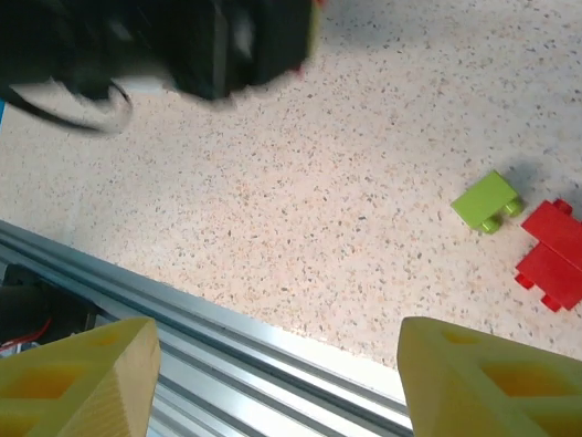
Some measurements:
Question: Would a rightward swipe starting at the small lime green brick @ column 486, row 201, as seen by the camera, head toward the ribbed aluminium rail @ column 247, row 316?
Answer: no

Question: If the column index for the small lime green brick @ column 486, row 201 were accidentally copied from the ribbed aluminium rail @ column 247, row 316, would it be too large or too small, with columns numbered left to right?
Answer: too small

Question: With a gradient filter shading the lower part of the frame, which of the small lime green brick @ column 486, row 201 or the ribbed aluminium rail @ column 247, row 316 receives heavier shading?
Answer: the ribbed aluminium rail

